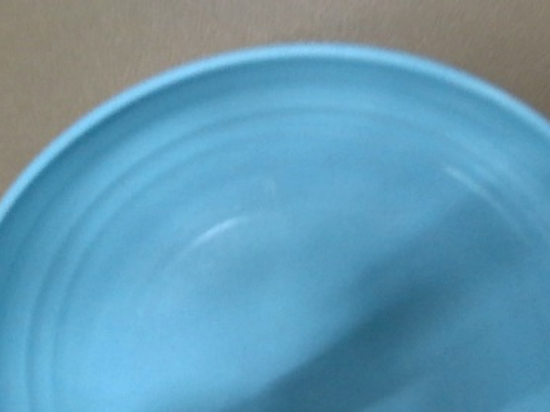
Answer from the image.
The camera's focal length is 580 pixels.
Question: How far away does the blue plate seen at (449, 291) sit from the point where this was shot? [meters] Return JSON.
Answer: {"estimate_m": 0.163}

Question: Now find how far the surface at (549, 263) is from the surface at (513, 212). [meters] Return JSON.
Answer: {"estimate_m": 0.019}

